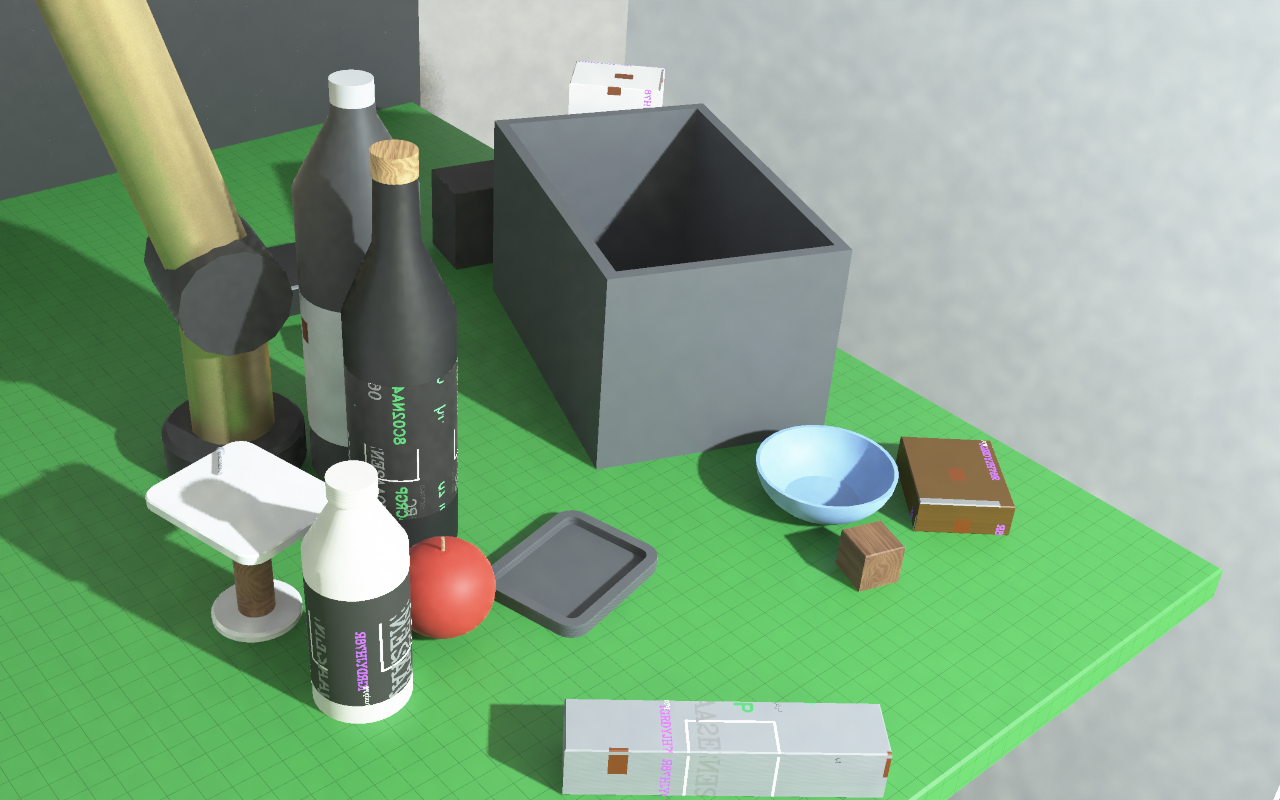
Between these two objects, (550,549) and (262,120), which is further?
(262,120)

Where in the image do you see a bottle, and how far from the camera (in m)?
[403, 357], 0.938 m

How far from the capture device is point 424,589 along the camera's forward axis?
93.3 centimetres

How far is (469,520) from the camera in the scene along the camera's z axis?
1.078 metres

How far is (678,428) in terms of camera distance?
1.149 meters

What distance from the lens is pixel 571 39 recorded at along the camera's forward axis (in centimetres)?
374.3

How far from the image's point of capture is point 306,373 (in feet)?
3.516

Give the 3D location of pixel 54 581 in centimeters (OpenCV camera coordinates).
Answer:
(-40.1, 12.4, 99.3)

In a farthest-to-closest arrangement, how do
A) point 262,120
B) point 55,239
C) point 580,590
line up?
point 262,120 → point 55,239 → point 580,590

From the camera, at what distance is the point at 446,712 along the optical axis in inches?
36.02

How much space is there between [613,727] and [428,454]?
23.9cm

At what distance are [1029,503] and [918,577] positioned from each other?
0.467ft

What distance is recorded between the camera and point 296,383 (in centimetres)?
121.7

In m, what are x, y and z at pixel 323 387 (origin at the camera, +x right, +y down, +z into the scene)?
(-0.231, -0.009, 1.057)

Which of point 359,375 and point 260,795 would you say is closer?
point 260,795

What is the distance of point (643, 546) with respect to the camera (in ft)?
3.442

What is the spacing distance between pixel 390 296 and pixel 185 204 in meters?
0.160

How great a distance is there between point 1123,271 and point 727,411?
1.820 feet
